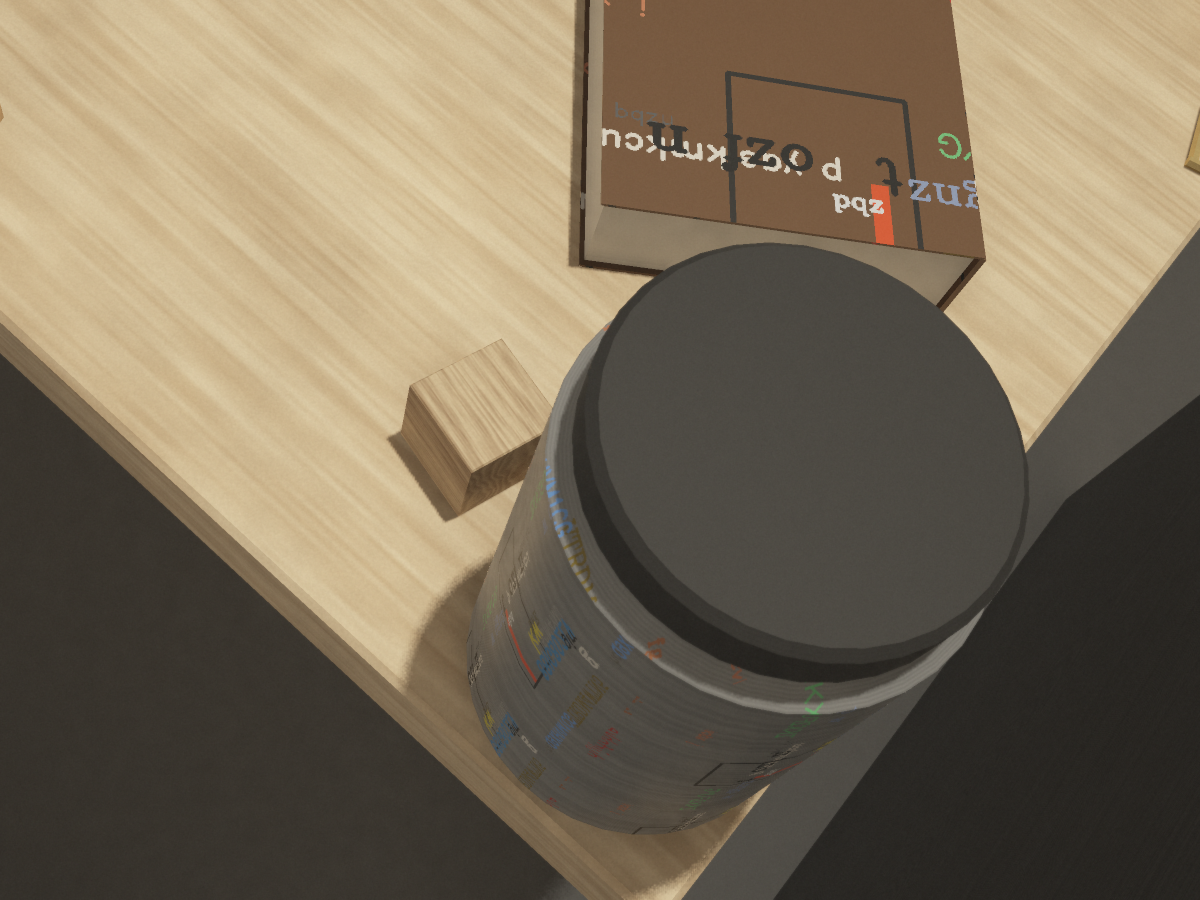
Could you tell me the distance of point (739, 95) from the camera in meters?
0.41

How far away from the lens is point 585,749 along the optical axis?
0.944ft

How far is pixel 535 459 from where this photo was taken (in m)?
0.26

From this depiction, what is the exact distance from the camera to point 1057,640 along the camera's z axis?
1036 mm

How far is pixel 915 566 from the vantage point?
0.23 metres

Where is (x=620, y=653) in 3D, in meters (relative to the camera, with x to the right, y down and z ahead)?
(0.004, 0.036, 0.241)

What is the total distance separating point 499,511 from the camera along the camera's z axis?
0.37 m

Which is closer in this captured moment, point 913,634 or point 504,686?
point 913,634

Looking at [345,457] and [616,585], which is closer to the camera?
[616,585]

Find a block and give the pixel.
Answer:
[476,425]

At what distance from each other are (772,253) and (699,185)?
147mm

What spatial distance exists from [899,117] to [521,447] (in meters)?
0.17

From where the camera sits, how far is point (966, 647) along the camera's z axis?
1.34 m

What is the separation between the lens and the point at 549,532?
0.25m

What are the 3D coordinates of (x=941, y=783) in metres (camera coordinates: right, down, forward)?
(0.255, 0.249, 1.014)

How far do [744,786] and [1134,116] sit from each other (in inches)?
12.70

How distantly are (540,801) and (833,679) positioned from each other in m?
0.13

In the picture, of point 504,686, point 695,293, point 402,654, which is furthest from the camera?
point 402,654
